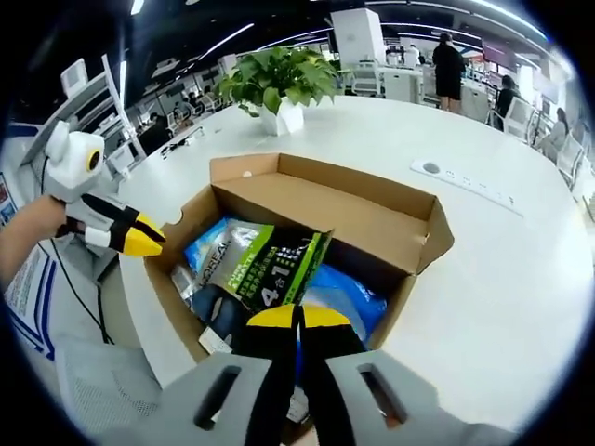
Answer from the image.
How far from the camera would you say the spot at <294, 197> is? 25.8 centimetres.
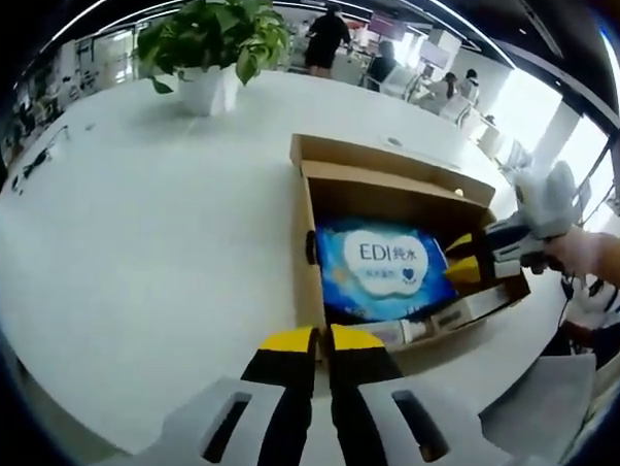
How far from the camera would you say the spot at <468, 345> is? 20.4 centimetres.
